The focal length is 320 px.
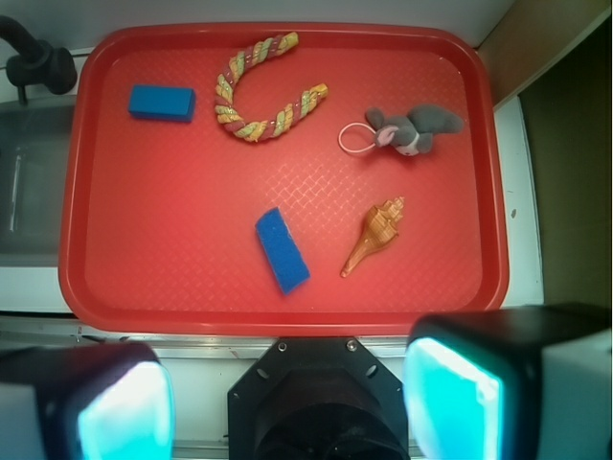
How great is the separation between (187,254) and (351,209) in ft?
0.513

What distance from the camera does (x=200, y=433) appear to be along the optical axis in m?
0.274

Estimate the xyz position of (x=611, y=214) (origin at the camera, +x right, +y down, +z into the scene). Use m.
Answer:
(0.251, -0.016, 0.220)

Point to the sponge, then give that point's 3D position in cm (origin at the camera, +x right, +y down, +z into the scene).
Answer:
(283, 250), at (-0.7, 1.4, 27.2)

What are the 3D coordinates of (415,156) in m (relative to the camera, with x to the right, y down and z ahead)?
(0.118, -0.074, 0.298)

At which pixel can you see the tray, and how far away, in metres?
(183,278), 0.285 metres

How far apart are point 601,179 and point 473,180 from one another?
0.102m

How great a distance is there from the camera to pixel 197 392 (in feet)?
0.909

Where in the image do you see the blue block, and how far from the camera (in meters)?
(163, 103), 0.292 meters

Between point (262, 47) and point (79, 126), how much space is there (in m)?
0.193

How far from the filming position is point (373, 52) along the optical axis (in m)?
0.310

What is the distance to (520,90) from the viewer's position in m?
0.276

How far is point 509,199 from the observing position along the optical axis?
0.982 feet

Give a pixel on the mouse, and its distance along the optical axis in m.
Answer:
(409, 130), 0.261 m

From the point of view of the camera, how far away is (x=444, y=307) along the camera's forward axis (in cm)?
28.4

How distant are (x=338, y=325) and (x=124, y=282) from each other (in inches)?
7.75

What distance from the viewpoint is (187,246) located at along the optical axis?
11.32 inches

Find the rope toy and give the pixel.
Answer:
(225, 92)

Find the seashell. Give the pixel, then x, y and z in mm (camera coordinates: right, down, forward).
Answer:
(376, 236), at (75, 1, 275)

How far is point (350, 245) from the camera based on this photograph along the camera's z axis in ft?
0.946
